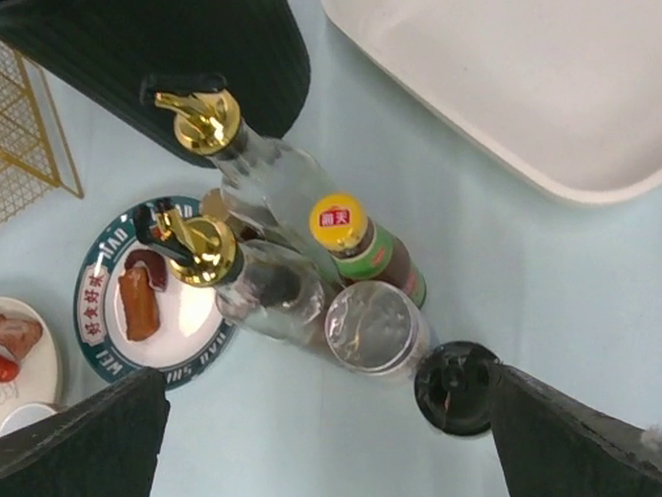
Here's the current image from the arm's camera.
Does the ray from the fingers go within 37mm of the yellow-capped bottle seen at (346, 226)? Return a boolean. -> false
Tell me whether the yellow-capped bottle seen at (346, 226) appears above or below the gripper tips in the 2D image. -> above
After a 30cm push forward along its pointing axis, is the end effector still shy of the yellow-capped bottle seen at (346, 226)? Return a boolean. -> false
